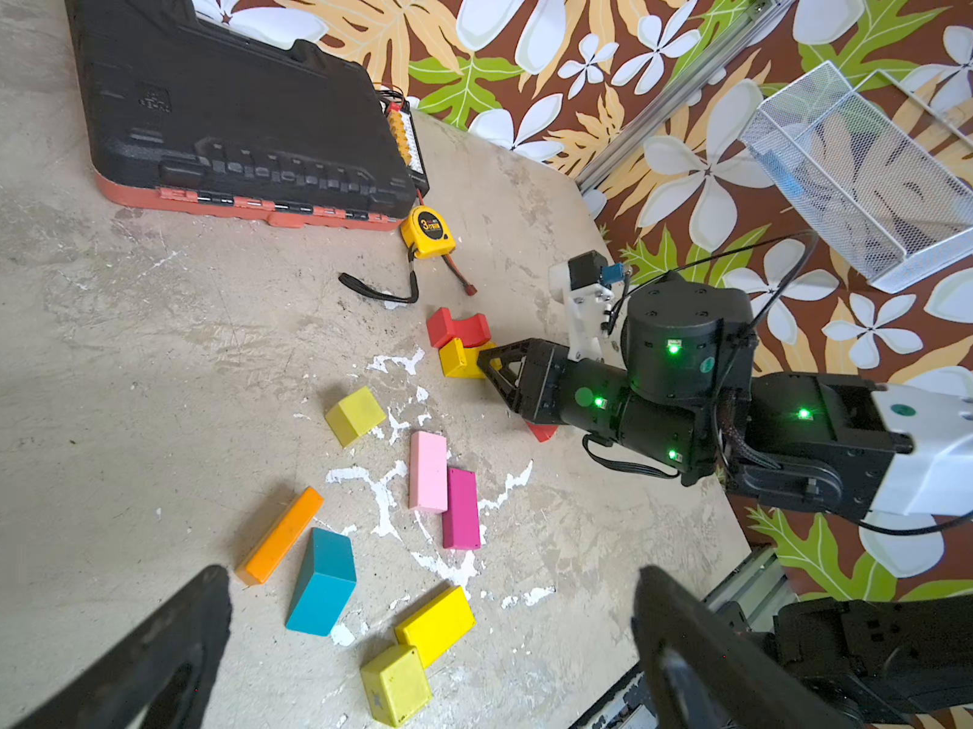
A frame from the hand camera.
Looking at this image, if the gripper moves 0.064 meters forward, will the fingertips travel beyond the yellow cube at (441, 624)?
No
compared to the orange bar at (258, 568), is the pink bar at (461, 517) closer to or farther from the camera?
Farther
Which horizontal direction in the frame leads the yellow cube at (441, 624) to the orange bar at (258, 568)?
Left
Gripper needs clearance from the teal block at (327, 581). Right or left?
Right
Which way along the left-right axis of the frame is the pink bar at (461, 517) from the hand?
Right
